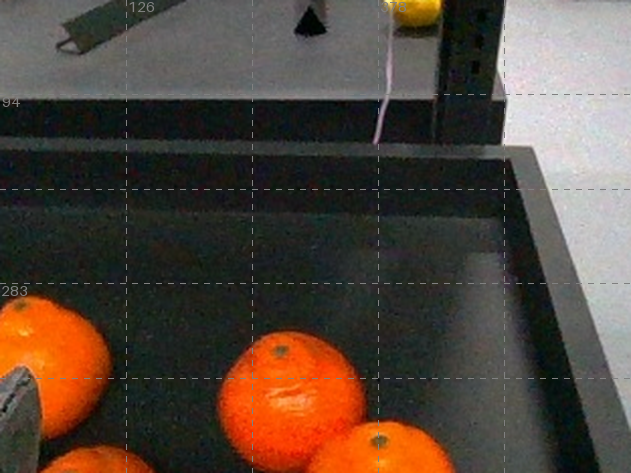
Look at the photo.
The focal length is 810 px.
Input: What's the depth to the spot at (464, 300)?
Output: 728 mm
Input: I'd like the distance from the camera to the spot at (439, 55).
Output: 804 mm
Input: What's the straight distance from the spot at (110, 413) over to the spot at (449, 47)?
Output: 467 mm
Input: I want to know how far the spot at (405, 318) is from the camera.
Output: 708 mm
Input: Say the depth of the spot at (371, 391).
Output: 637 mm
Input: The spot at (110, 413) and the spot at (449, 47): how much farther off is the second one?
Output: 180 mm
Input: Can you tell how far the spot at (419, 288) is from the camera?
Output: 741 mm
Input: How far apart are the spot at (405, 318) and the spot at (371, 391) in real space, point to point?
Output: 94 mm
